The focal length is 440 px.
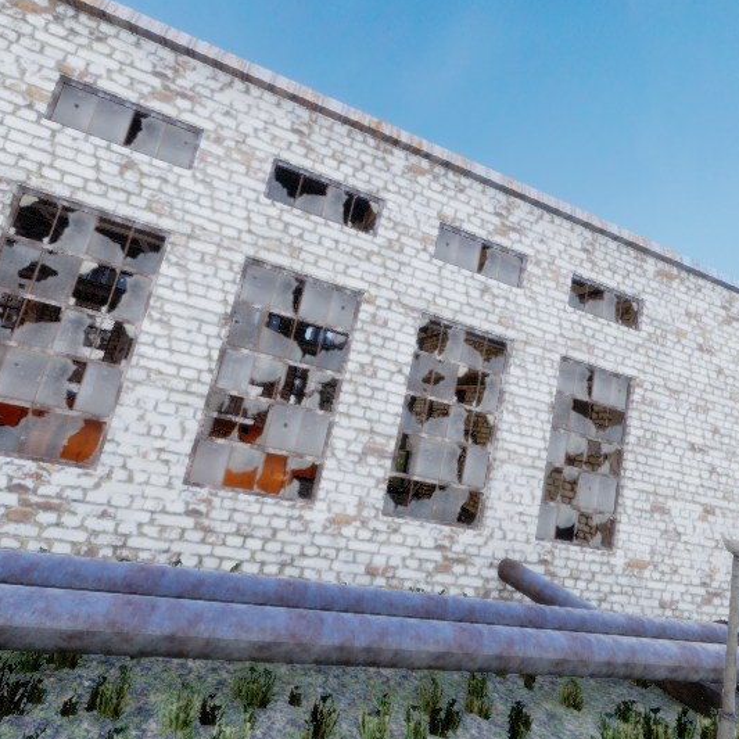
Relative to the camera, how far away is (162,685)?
19.6 feet

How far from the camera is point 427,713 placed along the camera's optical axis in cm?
659

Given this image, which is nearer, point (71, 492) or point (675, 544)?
point (71, 492)

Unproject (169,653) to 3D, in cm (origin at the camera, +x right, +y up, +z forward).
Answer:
(-224, -317, 518)

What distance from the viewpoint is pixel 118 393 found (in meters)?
9.16

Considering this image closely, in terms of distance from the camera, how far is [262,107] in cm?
1025

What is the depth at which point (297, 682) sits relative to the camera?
21.9 feet

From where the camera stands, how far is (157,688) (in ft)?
19.3

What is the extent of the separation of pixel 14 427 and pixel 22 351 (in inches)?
214

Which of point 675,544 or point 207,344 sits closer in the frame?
point 207,344

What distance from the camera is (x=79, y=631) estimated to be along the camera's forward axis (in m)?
4.87

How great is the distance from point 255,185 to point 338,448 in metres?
6.43

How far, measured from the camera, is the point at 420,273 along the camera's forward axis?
448 inches

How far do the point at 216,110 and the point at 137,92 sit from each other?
5.35 ft

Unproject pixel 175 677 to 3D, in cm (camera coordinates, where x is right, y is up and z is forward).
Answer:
(-260, -409, 619)

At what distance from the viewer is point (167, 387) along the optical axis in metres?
9.32

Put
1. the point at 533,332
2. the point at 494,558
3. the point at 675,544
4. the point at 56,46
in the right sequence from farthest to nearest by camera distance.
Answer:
the point at 675,544 > the point at 533,332 > the point at 494,558 > the point at 56,46

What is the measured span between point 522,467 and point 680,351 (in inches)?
281

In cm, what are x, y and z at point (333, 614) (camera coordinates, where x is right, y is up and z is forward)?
(-47, -320, 603)

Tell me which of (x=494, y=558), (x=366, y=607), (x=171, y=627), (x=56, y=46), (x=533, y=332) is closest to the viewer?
(x=171, y=627)

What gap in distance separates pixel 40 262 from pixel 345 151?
2204 cm

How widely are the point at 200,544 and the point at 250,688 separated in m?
4.03

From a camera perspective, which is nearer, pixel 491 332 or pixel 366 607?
pixel 366 607
